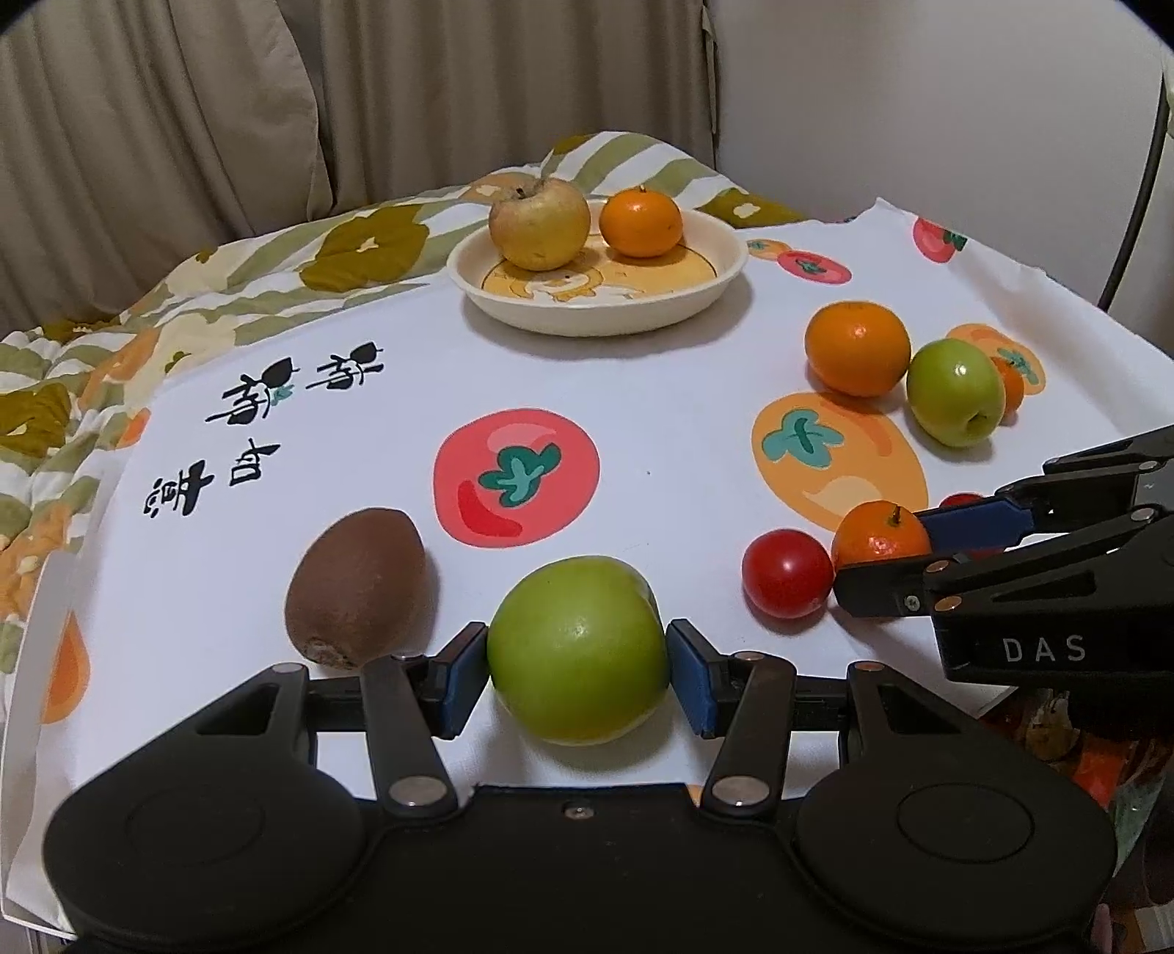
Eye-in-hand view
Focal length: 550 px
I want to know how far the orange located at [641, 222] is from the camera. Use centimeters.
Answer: roughly 34 cm
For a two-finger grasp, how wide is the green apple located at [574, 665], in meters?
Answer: roughly 0.04 m
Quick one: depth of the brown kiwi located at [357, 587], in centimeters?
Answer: roughly 17 cm
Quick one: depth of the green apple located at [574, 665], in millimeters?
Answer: roughly 124 mm
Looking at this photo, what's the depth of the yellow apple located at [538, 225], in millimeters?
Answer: roughly 327 mm
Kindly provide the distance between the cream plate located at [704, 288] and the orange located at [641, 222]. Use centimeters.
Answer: roughly 11 cm
